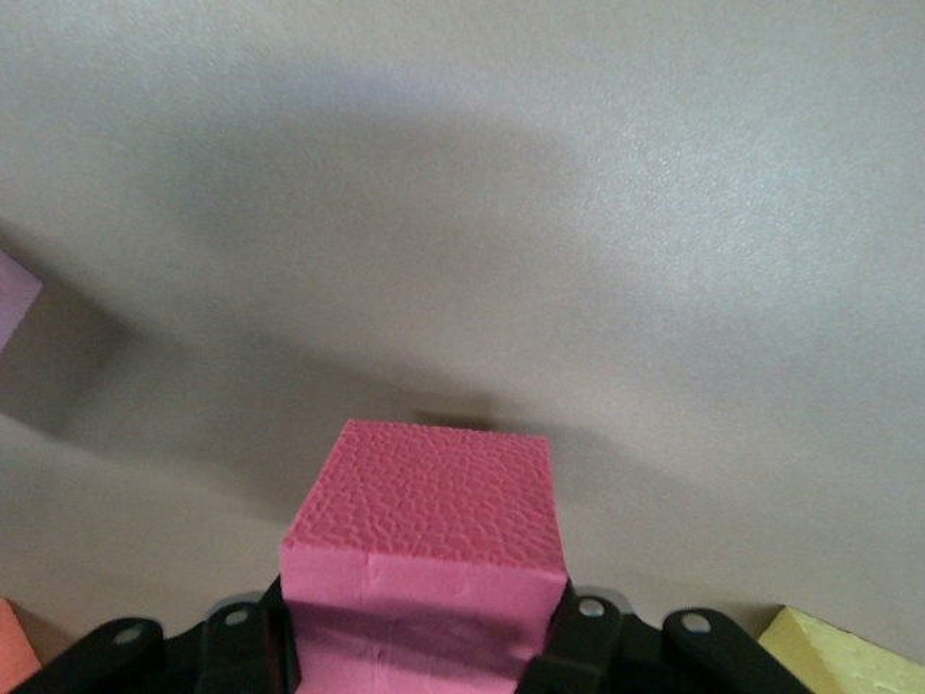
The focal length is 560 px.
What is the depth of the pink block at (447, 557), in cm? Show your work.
Actual span ~ 6.1 cm
Edges: (281, 557), (562, 557)
Apparent span = 562 - 281 = 281 px
Distance = focal length * actual span / apparent span = 560 * 6.1 / 281 = 12.2 cm
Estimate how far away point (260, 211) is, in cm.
17.7
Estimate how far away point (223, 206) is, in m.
0.177
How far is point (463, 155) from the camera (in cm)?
16.8
